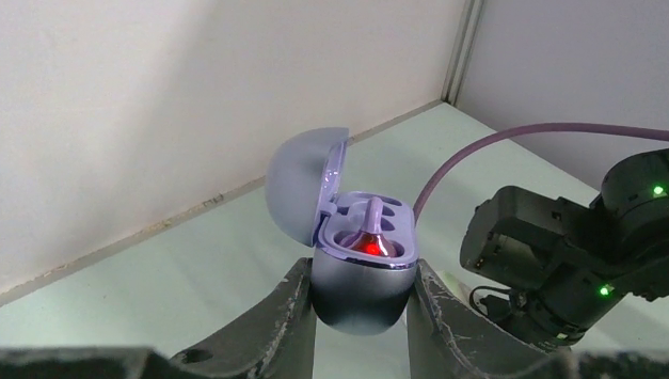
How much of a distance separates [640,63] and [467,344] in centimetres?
80.5

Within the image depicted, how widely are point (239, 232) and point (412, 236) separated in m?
0.538

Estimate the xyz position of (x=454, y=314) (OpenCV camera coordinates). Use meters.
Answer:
(0.025, 0.027, 0.095)

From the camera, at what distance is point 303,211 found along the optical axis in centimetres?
12.6

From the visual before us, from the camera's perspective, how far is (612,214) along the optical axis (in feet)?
0.948

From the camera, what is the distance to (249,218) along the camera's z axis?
0.661m

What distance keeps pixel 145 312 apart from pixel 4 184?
193 millimetres

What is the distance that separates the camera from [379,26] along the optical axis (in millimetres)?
738

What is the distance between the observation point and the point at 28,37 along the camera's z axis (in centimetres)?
44.1

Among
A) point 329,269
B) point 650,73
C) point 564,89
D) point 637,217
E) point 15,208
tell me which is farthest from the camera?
point 564,89

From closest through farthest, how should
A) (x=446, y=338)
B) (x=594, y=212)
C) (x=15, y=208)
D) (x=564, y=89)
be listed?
1. (x=446, y=338)
2. (x=594, y=212)
3. (x=15, y=208)
4. (x=564, y=89)

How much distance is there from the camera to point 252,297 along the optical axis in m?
0.560

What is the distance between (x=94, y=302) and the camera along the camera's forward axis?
0.542 m

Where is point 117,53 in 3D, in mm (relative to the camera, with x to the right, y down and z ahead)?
(-223, -140, 500)

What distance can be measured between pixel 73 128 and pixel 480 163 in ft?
2.001

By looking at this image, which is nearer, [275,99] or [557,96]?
[275,99]

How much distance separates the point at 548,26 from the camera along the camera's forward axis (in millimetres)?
786

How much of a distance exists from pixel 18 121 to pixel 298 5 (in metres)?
0.344

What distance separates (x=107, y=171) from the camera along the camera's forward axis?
0.563 m

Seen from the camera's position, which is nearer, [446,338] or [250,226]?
[446,338]

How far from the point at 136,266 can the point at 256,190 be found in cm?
20.1

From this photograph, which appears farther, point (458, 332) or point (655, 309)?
point (655, 309)

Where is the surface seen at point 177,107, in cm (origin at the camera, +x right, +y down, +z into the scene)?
(-18.9, -9.9, 57.9)
